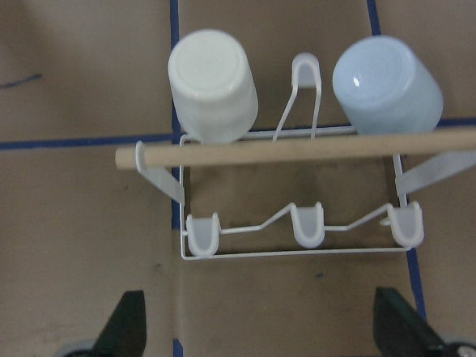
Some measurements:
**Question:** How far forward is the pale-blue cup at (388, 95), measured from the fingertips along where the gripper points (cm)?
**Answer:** Approx. 11.2 centimeters.

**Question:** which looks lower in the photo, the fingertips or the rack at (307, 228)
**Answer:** The fingertips.

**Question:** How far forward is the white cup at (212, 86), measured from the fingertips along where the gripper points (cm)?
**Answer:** Approx. 11.5 centimeters.

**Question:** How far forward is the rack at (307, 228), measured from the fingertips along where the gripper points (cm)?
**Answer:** Approx. 7.8 centimeters.

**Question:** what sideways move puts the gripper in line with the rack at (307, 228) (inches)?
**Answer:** 1.4 inches to the right.

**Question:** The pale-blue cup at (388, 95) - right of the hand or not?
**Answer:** Yes.

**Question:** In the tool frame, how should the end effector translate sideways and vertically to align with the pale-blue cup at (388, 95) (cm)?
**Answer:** 9.8 centimeters to the right; 9.3 centimeters up.

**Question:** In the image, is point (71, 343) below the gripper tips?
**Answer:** Yes.

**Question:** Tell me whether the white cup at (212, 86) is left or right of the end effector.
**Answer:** Left.

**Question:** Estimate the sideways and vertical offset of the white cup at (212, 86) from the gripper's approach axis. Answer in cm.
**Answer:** 2.4 centimeters to the left; 9.9 centimeters up.

